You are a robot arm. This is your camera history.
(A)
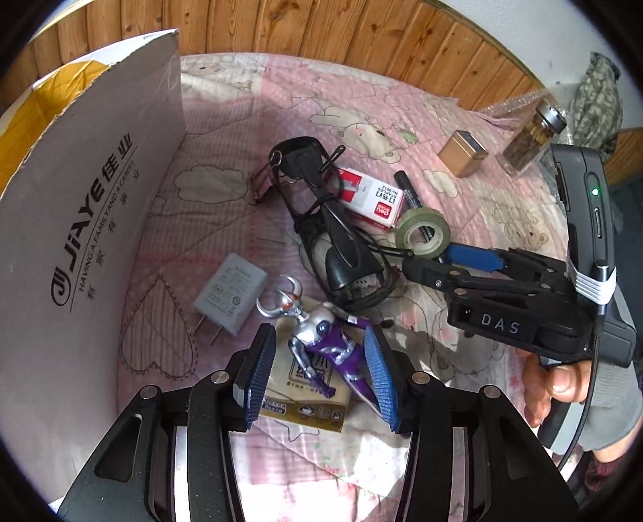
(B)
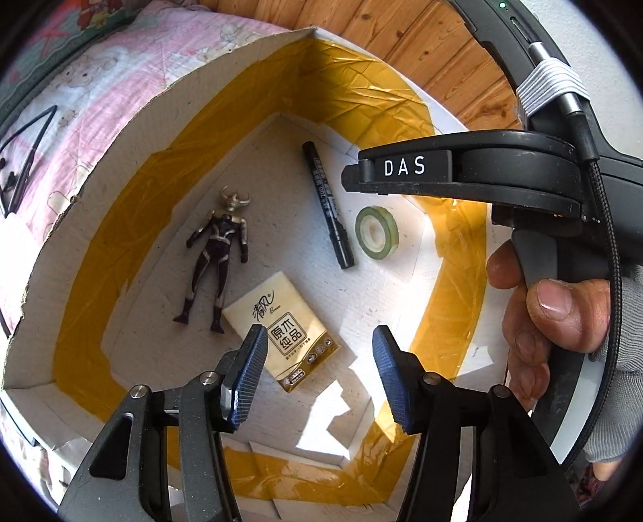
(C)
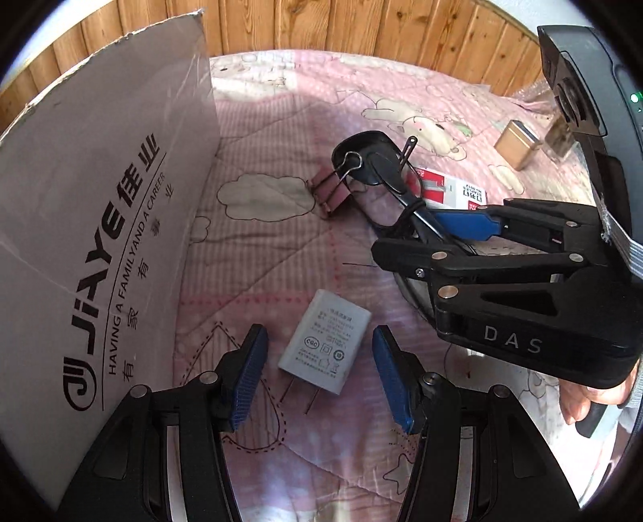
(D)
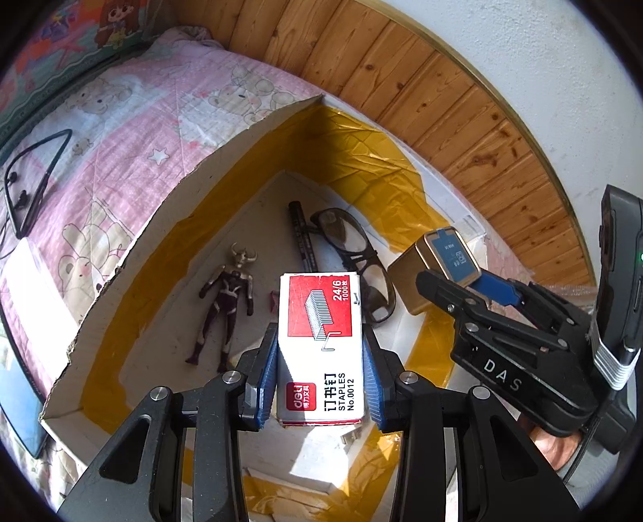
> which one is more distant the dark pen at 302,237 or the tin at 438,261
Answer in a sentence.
Checking the dark pen at 302,237 against the tin at 438,261, the farther from the camera turns out to be the dark pen.
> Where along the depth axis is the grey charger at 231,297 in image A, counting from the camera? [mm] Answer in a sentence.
From the lens, the grey charger at 231,297 in image A is about 137 millimeters away.
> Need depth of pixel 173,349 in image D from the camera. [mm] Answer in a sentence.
The depth of pixel 173,349 in image D is 171 millimeters.
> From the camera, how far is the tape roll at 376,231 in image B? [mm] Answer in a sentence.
From where the picture was taken, the tape roll at 376,231 in image B is about 211 millimeters away.
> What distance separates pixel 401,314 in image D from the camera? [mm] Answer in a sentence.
The depth of pixel 401,314 in image D is 283 millimeters.
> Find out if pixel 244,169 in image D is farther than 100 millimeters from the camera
yes
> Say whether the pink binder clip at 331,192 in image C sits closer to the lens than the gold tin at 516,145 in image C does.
yes
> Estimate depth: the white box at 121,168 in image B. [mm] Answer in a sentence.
From where the picture was taken, the white box at 121,168 in image B is about 77 millimeters away.
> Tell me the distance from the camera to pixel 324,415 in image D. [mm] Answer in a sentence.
Pixel 324,415 in image D has a depth from the camera of 90 millimeters.
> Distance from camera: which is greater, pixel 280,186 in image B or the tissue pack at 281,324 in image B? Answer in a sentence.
Ranking pixel 280,186 in image B and the tissue pack at 281,324 in image B by depth, the farther comes out as pixel 280,186 in image B.
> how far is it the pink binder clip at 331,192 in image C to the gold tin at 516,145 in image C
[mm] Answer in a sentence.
The Euclidean distance from the pink binder clip at 331,192 in image C to the gold tin at 516,145 in image C measures 260 millimeters.
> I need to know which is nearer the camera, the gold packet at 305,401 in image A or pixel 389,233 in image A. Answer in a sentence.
Of the gold packet at 305,401 in image A and pixel 389,233 in image A, the lower depth value goes to the gold packet at 305,401 in image A.
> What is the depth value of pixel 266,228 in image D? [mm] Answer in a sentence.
Relative to the camera, pixel 266,228 in image D sits at a depth of 249 millimeters.
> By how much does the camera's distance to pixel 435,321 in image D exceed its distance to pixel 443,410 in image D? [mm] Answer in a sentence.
The offset in depth of pixel 435,321 in image D relative to pixel 443,410 in image D is 165 millimeters.
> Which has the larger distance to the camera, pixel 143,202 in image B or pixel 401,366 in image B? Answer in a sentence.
Out of pixel 143,202 in image B and pixel 401,366 in image B, the one further from the camera is pixel 143,202 in image B.
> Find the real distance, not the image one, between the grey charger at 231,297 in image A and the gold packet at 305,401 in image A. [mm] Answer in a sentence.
From the grey charger at 231,297 in image A to the gold packet at 305,401 in image A it is 72 millimeters.
